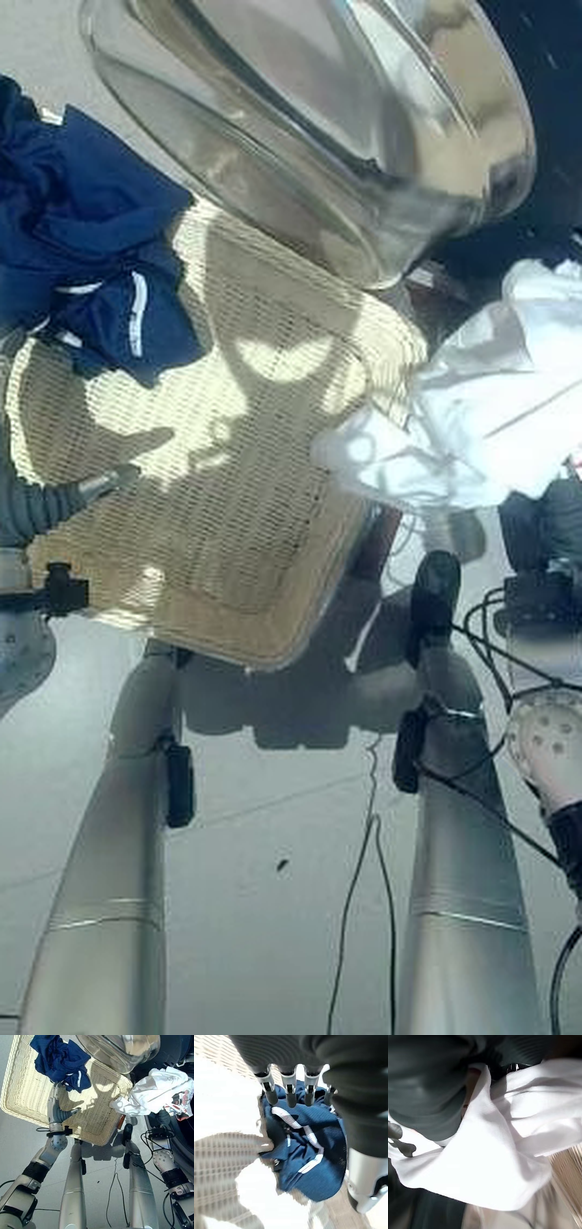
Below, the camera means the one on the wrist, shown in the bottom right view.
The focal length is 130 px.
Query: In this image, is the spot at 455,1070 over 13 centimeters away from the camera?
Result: No
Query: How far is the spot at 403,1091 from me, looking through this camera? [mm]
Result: Around 57 millimeters
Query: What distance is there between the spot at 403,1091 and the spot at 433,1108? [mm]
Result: Around 15 millimeters
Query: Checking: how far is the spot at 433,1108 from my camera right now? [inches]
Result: Around 2.6 inches
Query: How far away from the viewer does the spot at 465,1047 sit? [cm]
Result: Around 5.7 centimeters
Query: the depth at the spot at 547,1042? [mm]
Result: Around 97 millimeters
